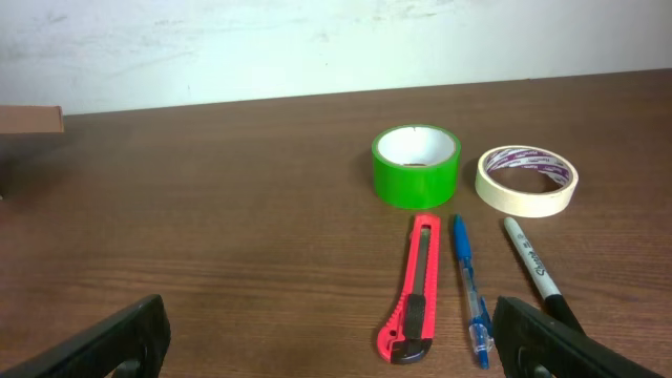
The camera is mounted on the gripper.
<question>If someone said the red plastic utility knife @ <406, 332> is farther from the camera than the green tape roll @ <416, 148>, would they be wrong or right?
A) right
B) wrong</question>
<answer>B</answer>
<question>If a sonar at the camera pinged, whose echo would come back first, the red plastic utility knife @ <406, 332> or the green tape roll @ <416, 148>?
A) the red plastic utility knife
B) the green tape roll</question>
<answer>A</answer>
